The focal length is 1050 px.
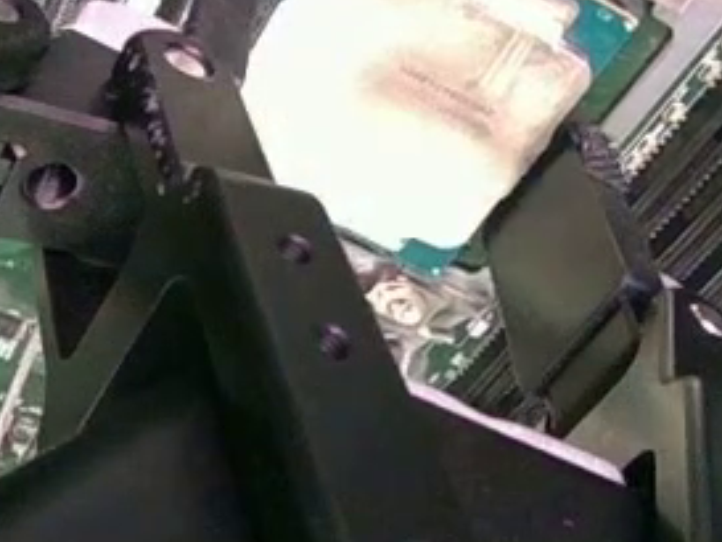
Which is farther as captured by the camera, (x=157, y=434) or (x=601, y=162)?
(x=601, y=162)

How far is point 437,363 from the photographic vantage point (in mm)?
192

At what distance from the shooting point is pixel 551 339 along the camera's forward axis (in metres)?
0.131

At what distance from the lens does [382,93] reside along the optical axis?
143 millimetres

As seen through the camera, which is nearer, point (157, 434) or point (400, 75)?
point (157, 434)

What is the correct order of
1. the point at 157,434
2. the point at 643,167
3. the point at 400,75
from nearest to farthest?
the point at 157,434 < the point at 400,75 < the point at 643,167

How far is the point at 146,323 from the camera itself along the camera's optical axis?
3.65 inches

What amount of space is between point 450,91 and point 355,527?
88mm

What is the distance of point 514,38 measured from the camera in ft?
0.457

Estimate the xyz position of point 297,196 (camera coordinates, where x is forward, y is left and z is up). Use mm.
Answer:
(91, 6, 7)

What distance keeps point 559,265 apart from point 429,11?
3.7 cm

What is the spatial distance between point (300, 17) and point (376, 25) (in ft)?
0.034

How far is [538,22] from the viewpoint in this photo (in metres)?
0.138

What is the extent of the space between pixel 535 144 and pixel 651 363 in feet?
0.152

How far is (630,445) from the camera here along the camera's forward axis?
0.342 ft

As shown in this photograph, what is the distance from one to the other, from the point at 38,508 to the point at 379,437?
2.2 cm

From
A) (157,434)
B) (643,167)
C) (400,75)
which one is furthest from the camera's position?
(643,167)

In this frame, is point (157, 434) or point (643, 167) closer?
point (157, 434)

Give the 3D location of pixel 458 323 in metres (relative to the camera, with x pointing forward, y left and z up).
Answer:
(0.184, -0.017, -0.009)

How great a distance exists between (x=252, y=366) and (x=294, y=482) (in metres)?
0.010

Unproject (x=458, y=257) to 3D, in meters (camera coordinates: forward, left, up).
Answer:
(0.173, -0.016, 0.002)

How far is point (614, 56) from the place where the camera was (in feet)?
0.495

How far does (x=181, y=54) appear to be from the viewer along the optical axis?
0.358 ft
